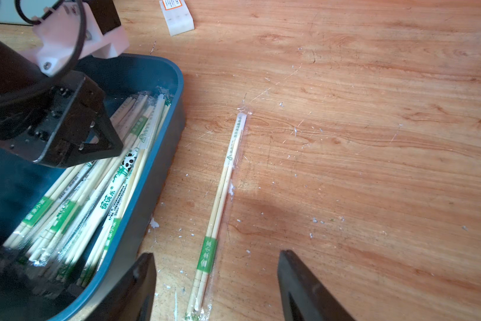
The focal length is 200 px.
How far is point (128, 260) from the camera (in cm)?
17.0
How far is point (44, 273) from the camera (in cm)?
18.4
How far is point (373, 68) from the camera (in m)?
0.29
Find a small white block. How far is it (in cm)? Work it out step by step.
Pixel: (178, 17)
Opposite edges: (165, 19), (188, 11)
Span in the image = sqrt((188 - 165)**2 + (19 - 11)**2) = 24 px
True span ~ 4.7 cm
Depth = focal length * true span / span in the image = 200 * 4.7 / 24 = 39.2 cm
